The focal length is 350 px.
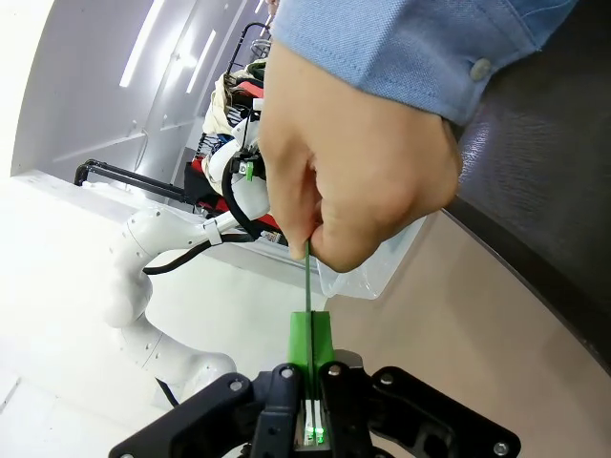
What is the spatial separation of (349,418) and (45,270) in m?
2.348

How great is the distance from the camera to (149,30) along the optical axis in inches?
102.52

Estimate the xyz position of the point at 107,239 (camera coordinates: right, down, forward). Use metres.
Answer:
(-1.107, 0.025, 1.705)

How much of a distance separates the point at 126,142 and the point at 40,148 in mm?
1578

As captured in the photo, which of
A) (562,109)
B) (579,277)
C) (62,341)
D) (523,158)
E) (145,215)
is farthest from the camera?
(62,341)

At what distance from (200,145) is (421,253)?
1.621 m

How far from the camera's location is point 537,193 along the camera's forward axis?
332 mm

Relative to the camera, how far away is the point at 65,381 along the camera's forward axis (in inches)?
83.03

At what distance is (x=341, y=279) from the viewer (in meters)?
0.578

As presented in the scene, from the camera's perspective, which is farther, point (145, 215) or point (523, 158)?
point (145, 215)

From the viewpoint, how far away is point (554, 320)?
264 millimetres

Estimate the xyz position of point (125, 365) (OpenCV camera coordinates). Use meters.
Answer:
(-1.262, 0.911, 2.064)

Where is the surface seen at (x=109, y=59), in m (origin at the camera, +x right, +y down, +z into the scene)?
(-1.576, -1.407, 2.193)

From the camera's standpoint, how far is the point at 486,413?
298 mm

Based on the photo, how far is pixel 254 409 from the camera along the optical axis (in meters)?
0.105

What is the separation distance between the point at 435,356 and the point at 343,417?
0.383 metres

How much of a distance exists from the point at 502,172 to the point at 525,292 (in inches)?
6.65

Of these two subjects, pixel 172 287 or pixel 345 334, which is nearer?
pixel 345 334

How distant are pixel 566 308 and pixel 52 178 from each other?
2422 millimetres

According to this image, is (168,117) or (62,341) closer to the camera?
(62,341)

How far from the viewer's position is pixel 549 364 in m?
0.250

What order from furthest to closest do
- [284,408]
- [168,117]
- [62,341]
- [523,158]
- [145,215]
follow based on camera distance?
[168,117], [62,341], [145,215], [523,158], [284,408]

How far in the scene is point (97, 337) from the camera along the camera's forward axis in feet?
6.415
